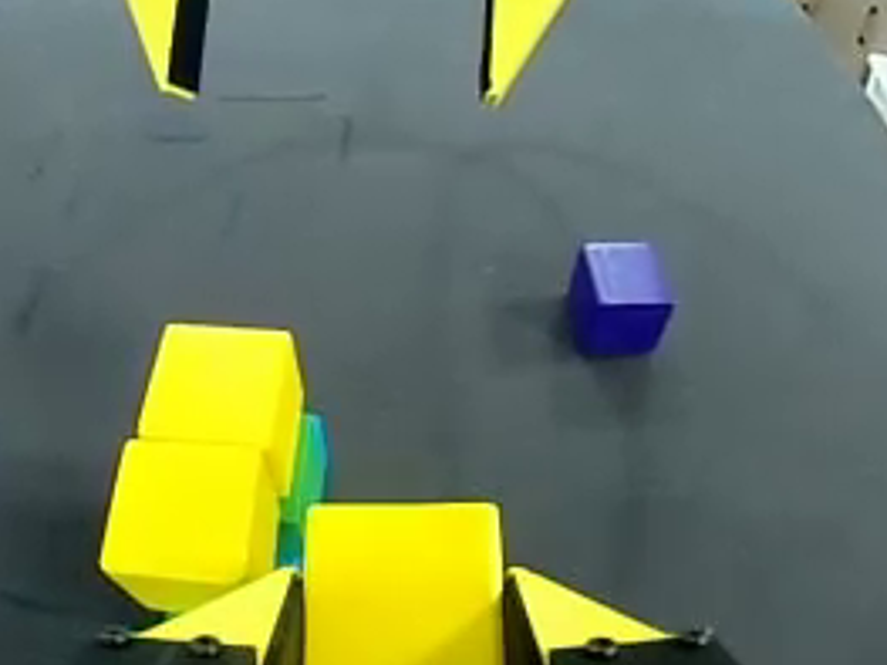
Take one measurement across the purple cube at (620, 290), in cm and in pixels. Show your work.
Actual size ≈ 4.0 cm
Edges: (620, 244), (620, 352)
Apparent size = 352 − 244 = 108 px
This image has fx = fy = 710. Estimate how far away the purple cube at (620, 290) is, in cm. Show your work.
Distance from the camera = focal length × actual size / apparent size = 710 × 4.0 / 108 = 26.3 cm
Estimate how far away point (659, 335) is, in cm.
25.7
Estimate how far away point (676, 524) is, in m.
0.222
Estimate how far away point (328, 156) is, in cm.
33.4
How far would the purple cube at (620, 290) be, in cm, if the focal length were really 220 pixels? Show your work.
Distance from the camera = focal length × actual size / apparent size = 220 × 4.0 / 108 = 8.1 cm
